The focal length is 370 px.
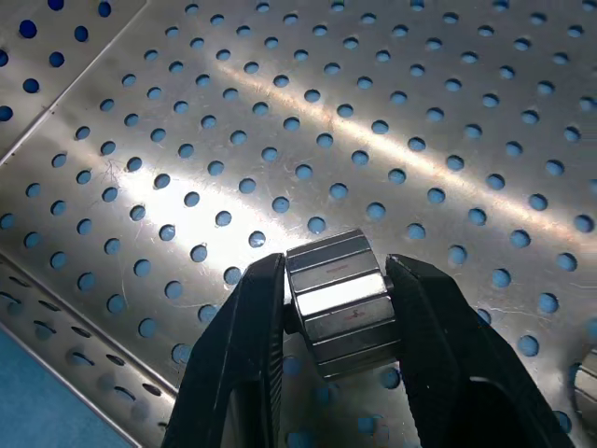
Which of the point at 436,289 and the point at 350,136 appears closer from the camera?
the point at 436,289

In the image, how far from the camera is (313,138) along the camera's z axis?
0.15 m

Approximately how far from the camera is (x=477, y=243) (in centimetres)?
13.5

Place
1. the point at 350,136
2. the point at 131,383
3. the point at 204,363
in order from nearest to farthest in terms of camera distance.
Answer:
the point at 204,363, the point at 131,383, the point at 350,136

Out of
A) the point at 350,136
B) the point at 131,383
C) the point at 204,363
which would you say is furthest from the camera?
the point at 350,136

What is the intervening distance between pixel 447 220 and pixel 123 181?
5.10 inches

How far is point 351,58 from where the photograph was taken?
0.17 metres

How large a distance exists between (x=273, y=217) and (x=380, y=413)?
0.08m

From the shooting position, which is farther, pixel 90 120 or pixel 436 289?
pixel 90 120

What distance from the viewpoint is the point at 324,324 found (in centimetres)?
8.4

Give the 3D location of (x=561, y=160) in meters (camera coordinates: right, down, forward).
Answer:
(0.103, -0.025, 0.142)

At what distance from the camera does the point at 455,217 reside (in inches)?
5.46

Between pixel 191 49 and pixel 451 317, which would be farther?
pixel 191 49

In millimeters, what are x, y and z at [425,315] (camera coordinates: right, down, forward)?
(26, 18, 72)

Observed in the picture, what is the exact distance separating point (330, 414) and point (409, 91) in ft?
0.43

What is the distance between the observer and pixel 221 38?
17.2cm

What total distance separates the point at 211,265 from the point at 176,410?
83 mm

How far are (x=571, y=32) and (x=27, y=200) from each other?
0.24m

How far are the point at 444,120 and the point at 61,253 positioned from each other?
162 mm

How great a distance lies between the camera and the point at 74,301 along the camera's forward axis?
0.14 m

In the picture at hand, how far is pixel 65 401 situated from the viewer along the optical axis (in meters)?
0.12

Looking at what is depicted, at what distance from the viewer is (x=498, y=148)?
146 mm

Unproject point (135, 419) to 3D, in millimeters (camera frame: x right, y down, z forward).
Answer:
(-51, 63, 118)
